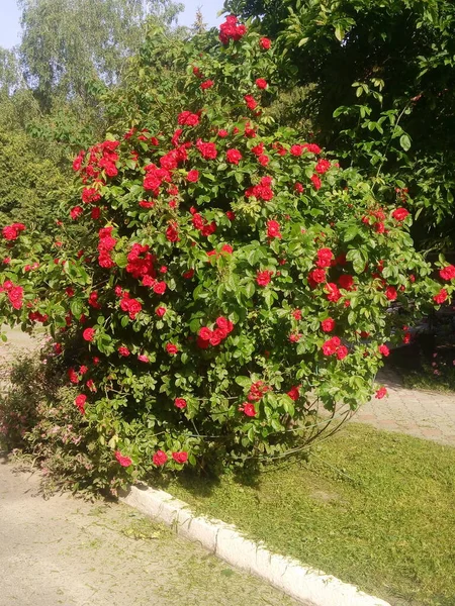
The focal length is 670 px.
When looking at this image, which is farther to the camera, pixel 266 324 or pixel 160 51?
pixel 160 51

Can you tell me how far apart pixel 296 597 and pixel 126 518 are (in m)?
1.43

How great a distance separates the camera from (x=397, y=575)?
11.8 feet

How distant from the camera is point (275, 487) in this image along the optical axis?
16.1ft

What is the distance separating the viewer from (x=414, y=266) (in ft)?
13.9

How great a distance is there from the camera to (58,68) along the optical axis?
2803 centimetres

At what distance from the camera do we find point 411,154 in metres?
6.51

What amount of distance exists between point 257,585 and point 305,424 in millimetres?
2235

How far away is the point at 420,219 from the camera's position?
23.0 feet

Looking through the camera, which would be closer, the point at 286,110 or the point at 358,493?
the point at 358,493

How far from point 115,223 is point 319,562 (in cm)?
243

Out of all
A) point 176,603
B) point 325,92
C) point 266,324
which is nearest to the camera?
point 176,603

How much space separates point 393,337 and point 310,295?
1.10 metres

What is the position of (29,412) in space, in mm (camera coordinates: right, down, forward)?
(-1656, 919, 5613)

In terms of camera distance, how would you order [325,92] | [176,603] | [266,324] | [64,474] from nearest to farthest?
[176,603] < [266,324] < [64,474] < [325,92]

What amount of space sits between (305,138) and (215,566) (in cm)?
455

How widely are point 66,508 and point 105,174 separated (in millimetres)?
2312

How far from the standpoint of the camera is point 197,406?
432 centimetres

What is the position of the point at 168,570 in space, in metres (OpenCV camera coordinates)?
(-0.33, 1.50, 3.75)

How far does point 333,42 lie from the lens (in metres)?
6.46

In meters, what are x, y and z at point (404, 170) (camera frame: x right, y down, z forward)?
(1.71, -1.28, 6.47)

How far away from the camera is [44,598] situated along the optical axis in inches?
137

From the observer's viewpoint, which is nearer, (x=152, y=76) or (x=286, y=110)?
(x=152, y=76)
